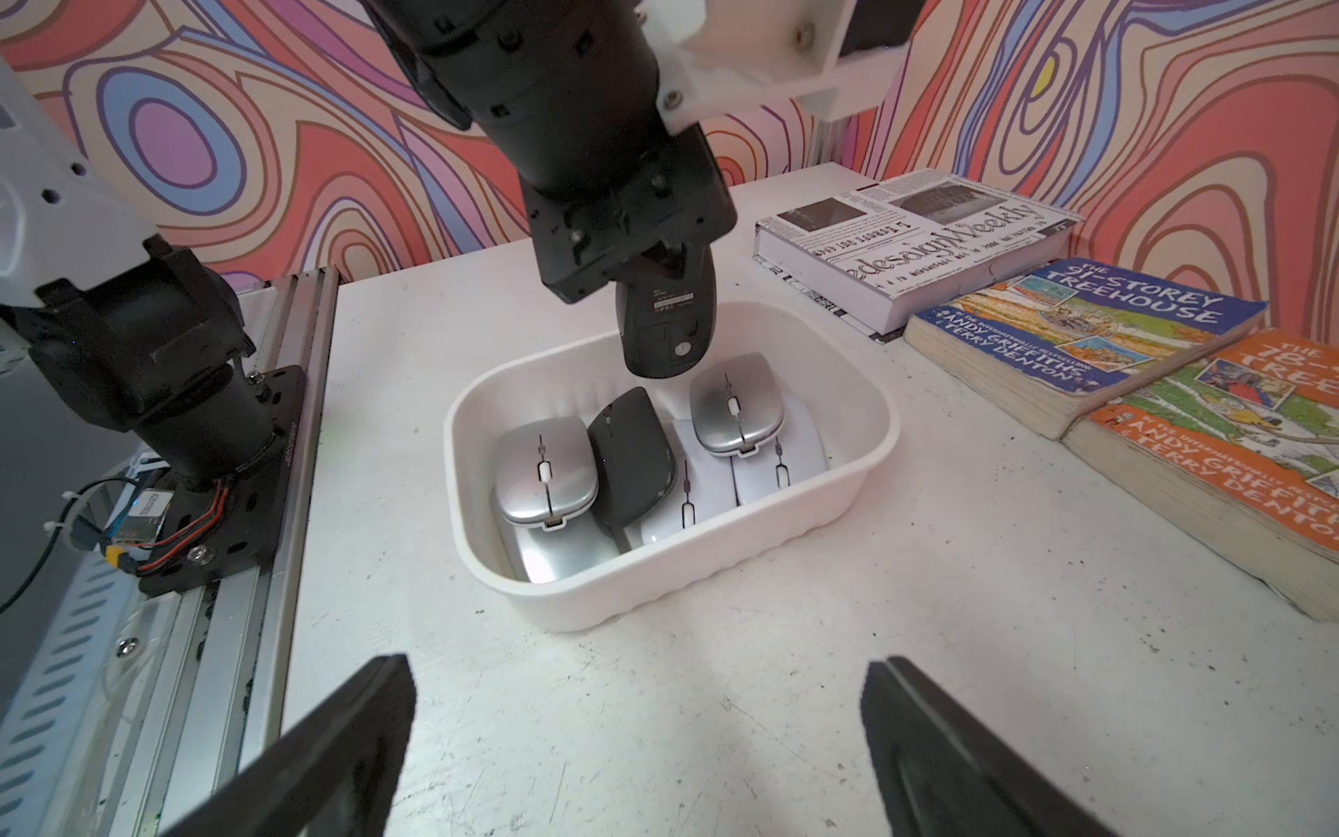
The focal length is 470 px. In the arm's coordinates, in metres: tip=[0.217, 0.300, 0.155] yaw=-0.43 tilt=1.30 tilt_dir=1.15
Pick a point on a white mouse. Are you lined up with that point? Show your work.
White mouse: pixel (788, 460)
Spot straight below the gripper: (656, 833)
Gap right in the picture ~ 0.083 m
Gap up in the picture ~ 0.164 m
Picture right, in the arm's axes = (cos(yaw), sin(yaw)) = (cos(-0.43), sin(-0.43)) = (0.909, -0.417)
Picture up, in the arm's axes = (-sin(yaw), cos(yaw)) = (0.417, 0.909)
Move = gap right * picture right + gap up * picture up = 0.083 * (0.909, -0.417) + 0.164 * (0.417, 0.909) = (0.144, 0.114) m
New position = tip + move = (0.217, 0.300) + (0.144, 0.114) = (0.361, 0.414) m
Distance to move = sqrt(0.144**2 + 0.114**2) = 0.184 m
Lined up (within 0.02 m)? 0.184 >= 0.02, so no
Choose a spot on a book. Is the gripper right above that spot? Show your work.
Book: pixel (1067, 335)
Spot straight below the gripper: (656, 833)
Gap right in the picture ~ 0.310 m
Gap up in the picture ~ 0.263 m
Picture right, in the arm's axes = (cos(yaw), sin(yaw)) = (cos(-0.43), sin(-0.43)) = (0.909, -0.417)
Picture up, in the arm's axes = (-sin(yaw), cos(yaw)) = (0.417, 0.909)
Move = gap right * picture right + gap up * picture up = 0.310 * (0.909, -0.417) + 0.263 * (0.417, 0.909) = (0.391, 0.110) m
New position = tip + move = (0.217, 0.300) + (0.391, 0.110) = (0.608, 0.410) m
Distance to move = sqrt(0.391**2 + 0.110**2) = 0.406 m
Lined up (within 0.02 m)? 0.406 >= 0.02, so no
